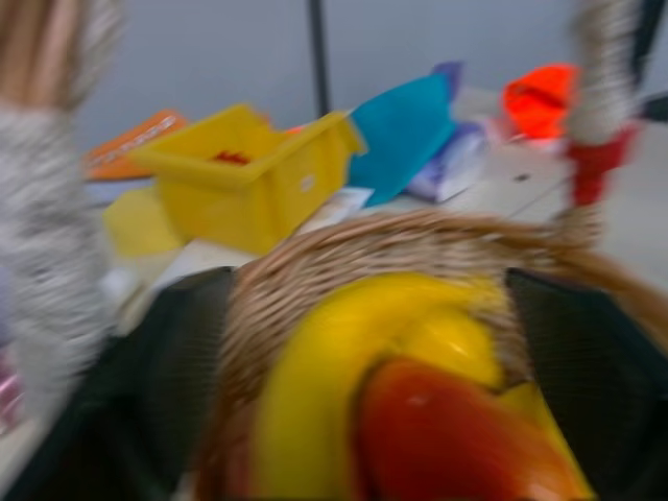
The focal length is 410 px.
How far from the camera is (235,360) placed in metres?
0.186

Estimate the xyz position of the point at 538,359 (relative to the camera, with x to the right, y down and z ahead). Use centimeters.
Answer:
(4.5, 2.3, 8.9)

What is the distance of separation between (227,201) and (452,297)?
178 mm

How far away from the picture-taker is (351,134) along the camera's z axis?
0.378 metres

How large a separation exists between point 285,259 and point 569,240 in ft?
0.423

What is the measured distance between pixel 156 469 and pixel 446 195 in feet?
1.277

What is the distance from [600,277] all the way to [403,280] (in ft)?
0.286

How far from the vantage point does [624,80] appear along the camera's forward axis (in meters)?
0.134

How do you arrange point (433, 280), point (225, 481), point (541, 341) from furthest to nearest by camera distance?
1. point (433, 280)
2. point (225, 481)
3. point (541, 341)

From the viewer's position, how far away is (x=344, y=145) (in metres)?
0.383

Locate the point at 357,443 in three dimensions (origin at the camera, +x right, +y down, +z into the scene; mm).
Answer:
(8, 61, 131)

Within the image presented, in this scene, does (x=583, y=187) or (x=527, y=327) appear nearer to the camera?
(x=527, y=327)

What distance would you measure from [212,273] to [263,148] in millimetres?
349

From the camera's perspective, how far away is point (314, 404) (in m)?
0.132

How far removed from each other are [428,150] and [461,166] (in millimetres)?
40

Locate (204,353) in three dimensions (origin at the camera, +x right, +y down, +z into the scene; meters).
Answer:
(-0.025, 0.020, 0.080)

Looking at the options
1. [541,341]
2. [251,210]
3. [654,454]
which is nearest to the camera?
[654,454]

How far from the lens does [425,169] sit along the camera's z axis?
0.413m

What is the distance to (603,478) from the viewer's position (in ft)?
0.221

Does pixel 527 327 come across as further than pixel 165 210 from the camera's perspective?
No

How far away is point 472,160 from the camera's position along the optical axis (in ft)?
1.407

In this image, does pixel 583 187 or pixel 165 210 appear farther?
pixel 165 210

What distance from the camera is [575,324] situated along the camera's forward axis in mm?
74
